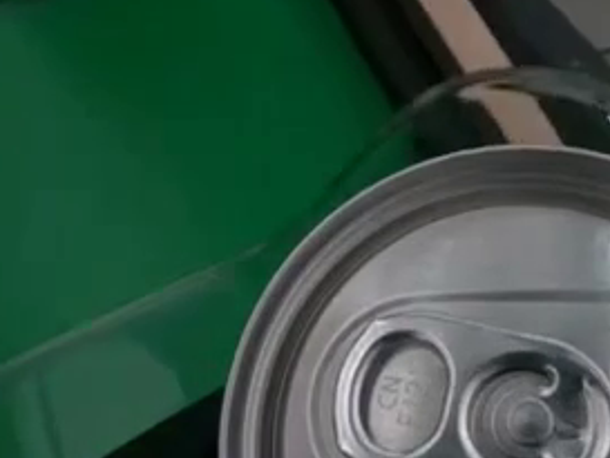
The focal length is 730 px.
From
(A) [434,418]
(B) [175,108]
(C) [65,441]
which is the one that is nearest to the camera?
(A) [434,418]

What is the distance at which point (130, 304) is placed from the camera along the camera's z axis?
221mm

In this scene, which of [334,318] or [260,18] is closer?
[334,318]

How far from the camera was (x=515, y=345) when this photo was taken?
0.071 m

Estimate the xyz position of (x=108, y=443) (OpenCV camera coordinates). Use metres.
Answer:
(-0.053, 0.060, 0.207)

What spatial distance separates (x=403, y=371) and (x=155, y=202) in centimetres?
17.0

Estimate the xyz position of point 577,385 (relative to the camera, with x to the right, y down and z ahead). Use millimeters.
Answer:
(28, 16, 69)

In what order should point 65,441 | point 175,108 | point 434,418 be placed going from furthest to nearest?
point 175,108 > point 65,441 > point 434,418

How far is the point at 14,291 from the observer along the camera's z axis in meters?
0.229

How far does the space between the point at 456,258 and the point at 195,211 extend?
0.160 metres

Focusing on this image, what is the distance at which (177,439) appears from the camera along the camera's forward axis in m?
0.080

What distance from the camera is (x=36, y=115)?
25.2 cm

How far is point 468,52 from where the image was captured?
0.704ft

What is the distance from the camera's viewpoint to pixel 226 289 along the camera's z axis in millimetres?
218

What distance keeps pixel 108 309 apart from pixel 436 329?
16.5 cm

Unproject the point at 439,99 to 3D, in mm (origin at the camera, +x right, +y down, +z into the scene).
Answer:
(40, -39, 214)

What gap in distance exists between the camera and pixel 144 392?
0.211m

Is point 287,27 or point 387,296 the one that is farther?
point 287,27

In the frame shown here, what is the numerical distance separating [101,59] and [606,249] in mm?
216

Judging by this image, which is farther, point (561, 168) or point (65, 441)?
point (65, 441)

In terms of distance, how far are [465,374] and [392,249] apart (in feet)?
0.056

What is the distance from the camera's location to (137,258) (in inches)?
8.93
